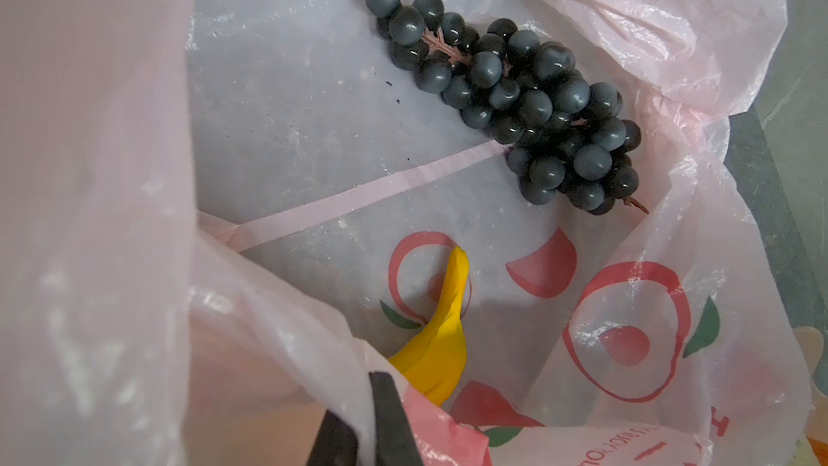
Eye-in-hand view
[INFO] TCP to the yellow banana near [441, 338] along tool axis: 0.07 m
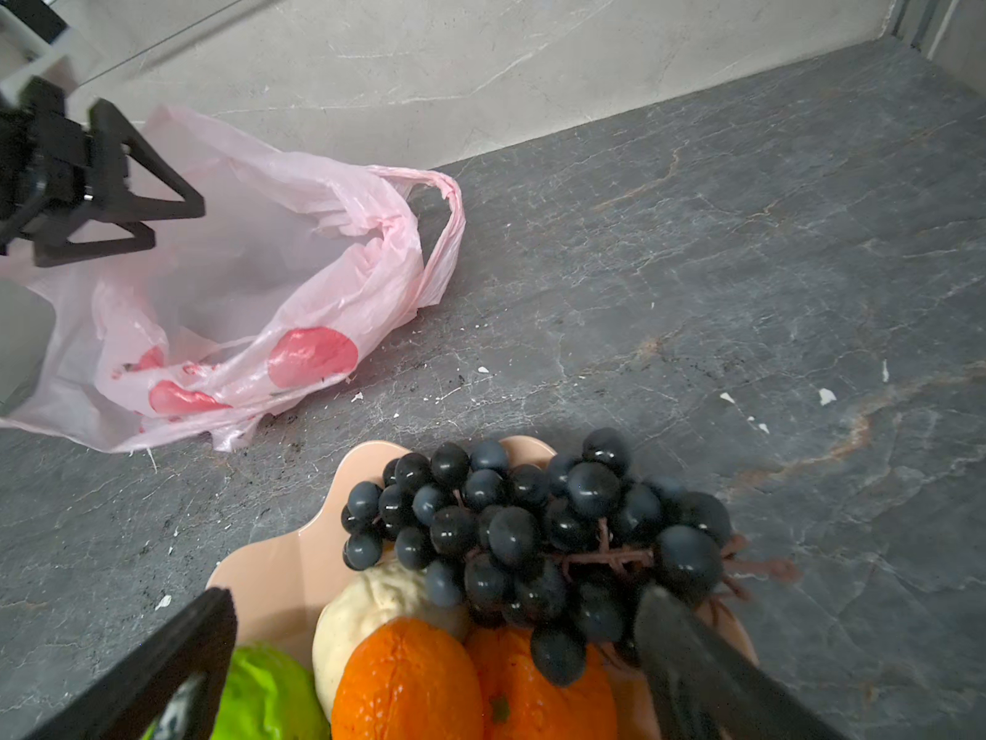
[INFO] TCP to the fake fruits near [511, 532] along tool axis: 0.04 m
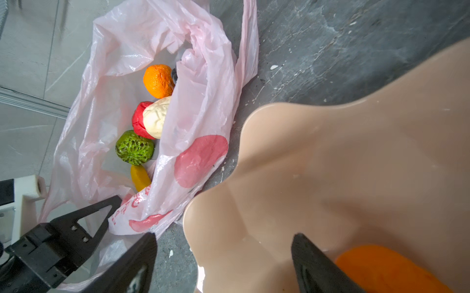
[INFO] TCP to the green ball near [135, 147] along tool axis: 0.24 m
